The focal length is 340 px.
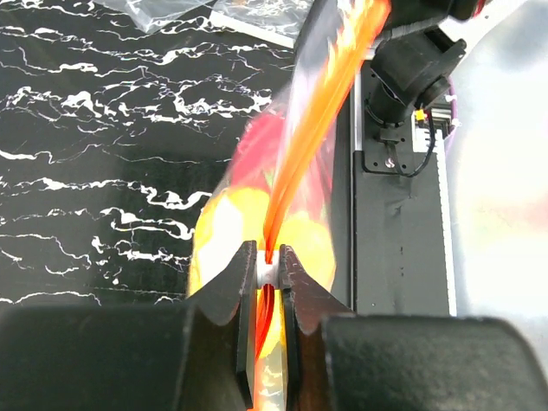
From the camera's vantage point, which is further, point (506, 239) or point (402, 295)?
point (506, 239)

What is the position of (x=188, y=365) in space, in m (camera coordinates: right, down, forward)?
(-0.011, 0.020, 0.042)

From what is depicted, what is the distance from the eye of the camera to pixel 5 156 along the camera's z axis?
0.441 meters

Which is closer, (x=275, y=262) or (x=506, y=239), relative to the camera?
(x=275, y=262)

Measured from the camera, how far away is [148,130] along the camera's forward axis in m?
0.463

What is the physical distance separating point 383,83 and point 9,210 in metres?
0.498

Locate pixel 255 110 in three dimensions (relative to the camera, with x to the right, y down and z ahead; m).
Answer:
(-0.026, -0.135, 0.480)

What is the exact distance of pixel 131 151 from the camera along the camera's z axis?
0.453 meters

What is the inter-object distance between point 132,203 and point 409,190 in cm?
36.8

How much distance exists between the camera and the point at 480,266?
0.439 meters

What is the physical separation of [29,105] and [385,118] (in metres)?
0.490

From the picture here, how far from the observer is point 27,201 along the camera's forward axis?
1.402 feet

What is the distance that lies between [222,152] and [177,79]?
13.3 cm

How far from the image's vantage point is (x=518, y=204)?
464 millimetres

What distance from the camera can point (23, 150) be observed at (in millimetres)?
445

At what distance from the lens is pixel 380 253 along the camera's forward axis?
435 mm

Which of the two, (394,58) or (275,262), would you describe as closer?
(275,262)
